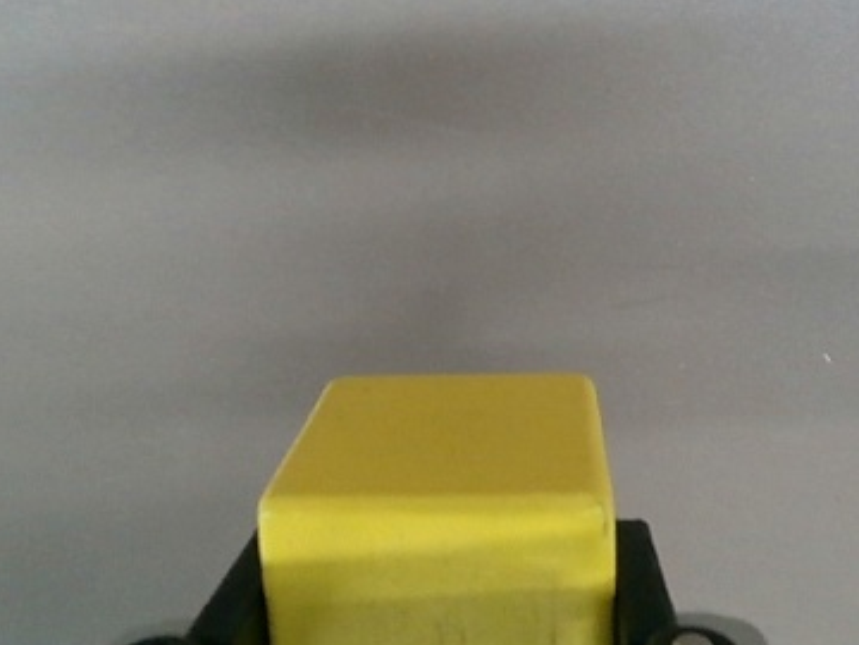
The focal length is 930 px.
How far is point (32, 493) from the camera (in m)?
0.305
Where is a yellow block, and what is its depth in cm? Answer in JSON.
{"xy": [440, 521], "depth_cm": 12.4}
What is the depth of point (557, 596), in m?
0.126
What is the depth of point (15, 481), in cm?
30.4
